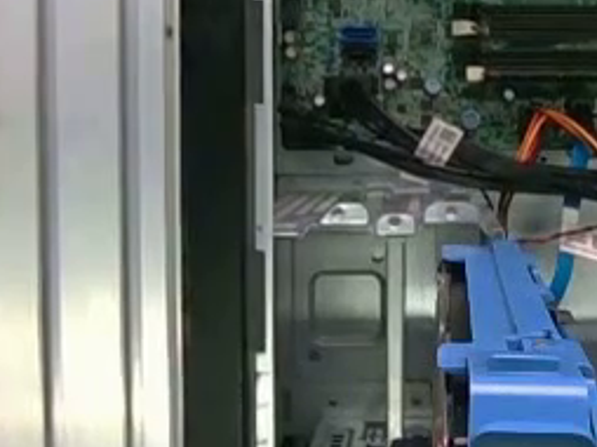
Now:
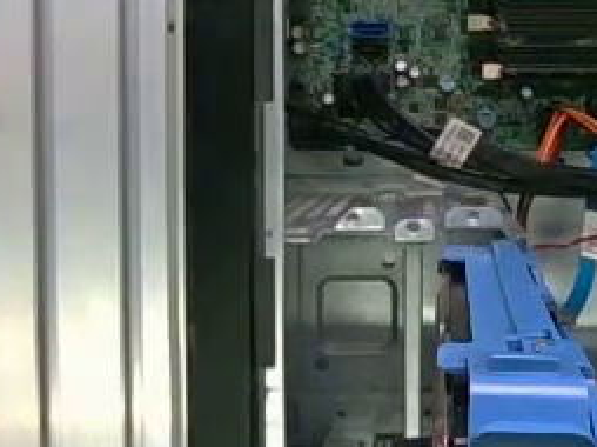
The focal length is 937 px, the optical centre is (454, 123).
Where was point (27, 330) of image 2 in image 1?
[31, 324]
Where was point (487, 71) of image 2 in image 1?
[471, 74]
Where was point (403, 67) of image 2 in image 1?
[390, 69]
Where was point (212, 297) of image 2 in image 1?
[206, 287]
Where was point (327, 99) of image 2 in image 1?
[318, 101]
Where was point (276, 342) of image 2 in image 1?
[266, 330]
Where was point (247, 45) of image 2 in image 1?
[239, 52]
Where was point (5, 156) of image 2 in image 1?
[10, 156]
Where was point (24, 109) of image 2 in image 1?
[28, 111]
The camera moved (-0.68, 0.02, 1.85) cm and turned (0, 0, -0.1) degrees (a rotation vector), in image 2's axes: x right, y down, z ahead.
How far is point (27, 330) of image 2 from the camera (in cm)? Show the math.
Same point in image 1: (31, 324)
Lens distortion: small
Without the rotation = (31, 324) rotated by (0, 0, 0.1) degrees = (31, 323)
Shift in y = 323 - 330 = -7 px, too small to triangulate
Estimated depth ≈ 43.4 cm
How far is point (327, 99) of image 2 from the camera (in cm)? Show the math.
Same point in image 1: (318, 101)
Lens distortion: small
Without the rotation = (318, 101) rotated by (0, 0, 0.1) degrees = (318, 101)
Shift in x = 318 - 327 = -9 px, too small to triangulate
Estimated depth ≈ 40.7 cm
